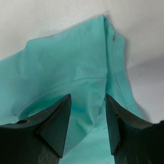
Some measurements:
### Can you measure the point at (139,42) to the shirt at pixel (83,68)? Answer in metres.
0.085m

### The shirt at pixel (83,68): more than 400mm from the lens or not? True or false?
false

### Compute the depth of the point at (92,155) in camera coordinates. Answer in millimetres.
242mm

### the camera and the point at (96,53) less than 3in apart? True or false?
false

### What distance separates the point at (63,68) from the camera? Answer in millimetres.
207mm

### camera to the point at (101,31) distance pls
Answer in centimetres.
17.4cm

